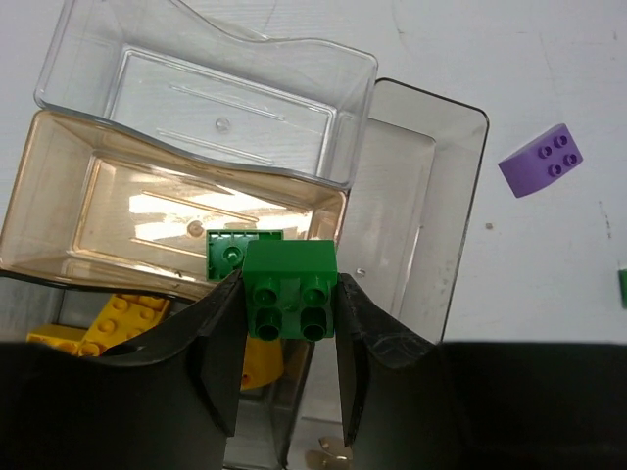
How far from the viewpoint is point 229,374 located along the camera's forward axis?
4.20 inches

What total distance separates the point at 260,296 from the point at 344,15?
0.236 m

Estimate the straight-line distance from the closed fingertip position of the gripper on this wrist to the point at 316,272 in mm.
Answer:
21

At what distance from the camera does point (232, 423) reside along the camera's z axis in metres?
0.112

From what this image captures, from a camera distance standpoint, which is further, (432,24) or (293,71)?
(432,24)

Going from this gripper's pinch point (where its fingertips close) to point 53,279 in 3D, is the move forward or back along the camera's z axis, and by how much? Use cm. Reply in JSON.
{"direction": "forward", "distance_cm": 3.2}

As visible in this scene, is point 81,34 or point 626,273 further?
point 626,273

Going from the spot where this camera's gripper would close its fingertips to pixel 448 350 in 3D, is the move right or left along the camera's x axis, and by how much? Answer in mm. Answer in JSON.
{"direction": "right", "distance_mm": 20}

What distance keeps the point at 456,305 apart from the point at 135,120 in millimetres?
264

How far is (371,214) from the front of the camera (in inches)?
11.06

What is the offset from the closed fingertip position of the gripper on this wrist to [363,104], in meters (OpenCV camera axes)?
(0.038, -0.092, 0.065)

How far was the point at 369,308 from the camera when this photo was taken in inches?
4.07

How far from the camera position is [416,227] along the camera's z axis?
28.7cm

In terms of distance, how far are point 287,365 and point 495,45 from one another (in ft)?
0.941

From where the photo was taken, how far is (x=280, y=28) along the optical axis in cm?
27.0

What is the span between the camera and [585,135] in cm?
31.4

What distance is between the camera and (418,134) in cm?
28.7

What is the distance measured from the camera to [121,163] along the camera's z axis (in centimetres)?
24.9

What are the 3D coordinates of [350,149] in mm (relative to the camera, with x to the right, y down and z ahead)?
(25, -50, 216)

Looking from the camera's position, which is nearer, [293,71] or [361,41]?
[293,71]

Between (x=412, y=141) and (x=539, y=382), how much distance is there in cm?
27.5

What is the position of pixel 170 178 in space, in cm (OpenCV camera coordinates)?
(-9.0, -4.0, 25.4)

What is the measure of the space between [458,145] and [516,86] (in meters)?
0.086

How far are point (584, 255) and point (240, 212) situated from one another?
0.920 ft

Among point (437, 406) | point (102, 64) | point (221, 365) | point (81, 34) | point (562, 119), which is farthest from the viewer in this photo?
point (562, 119)

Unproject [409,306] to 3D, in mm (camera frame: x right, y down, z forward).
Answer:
(77, 51, 286)

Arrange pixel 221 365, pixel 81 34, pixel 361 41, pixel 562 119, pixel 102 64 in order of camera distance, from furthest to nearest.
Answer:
pixel 562 119, pixel 361 41, pixel 102 64, pixel 81 34, pixel 221 365
